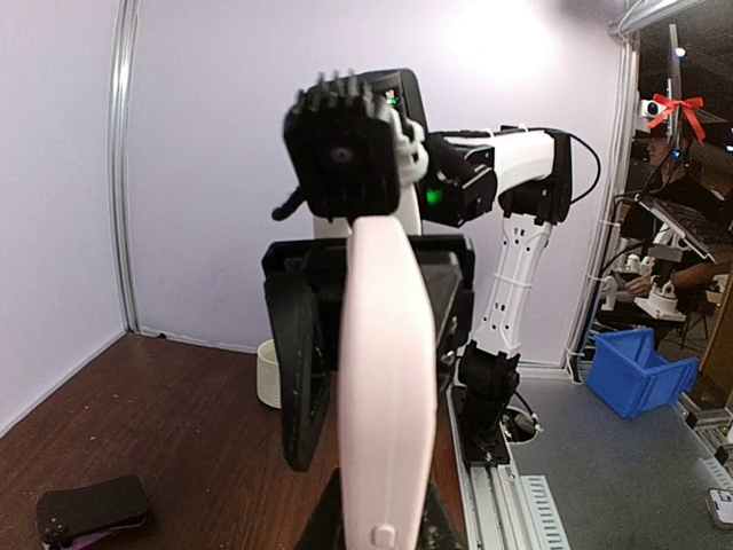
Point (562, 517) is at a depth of 15.8 inches.
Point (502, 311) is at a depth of 19.7 inches.
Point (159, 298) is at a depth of 31.3 inches.
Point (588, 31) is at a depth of 21.7 inches.
